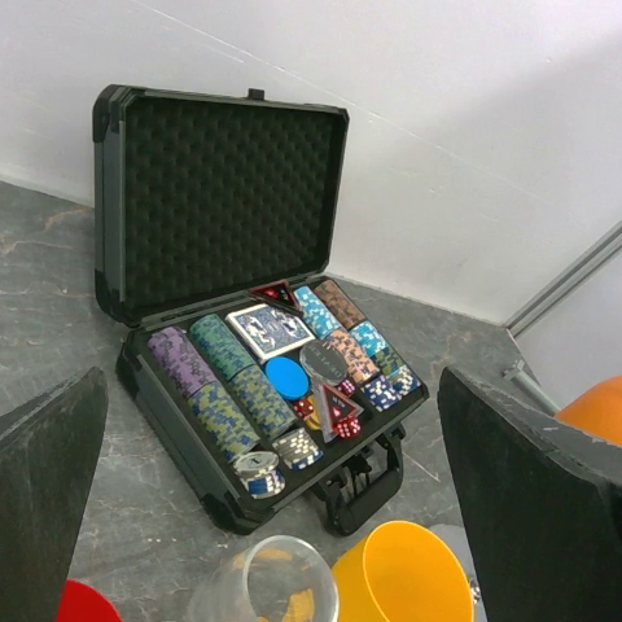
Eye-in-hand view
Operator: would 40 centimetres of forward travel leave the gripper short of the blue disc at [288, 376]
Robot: No.
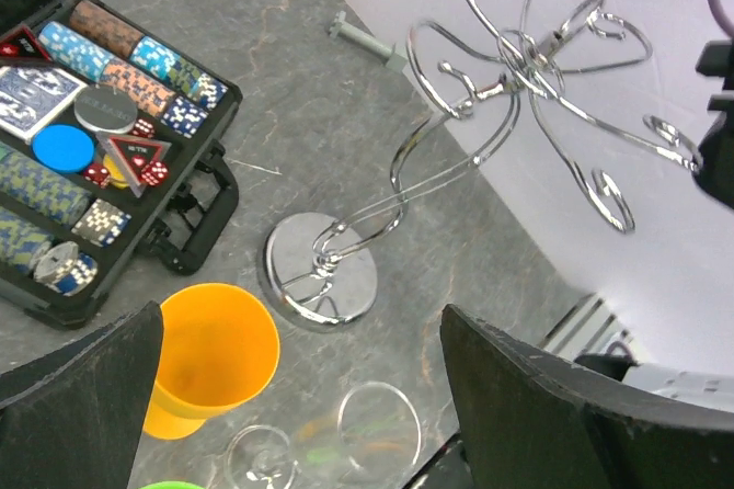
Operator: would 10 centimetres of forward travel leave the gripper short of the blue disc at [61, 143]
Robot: Yes.
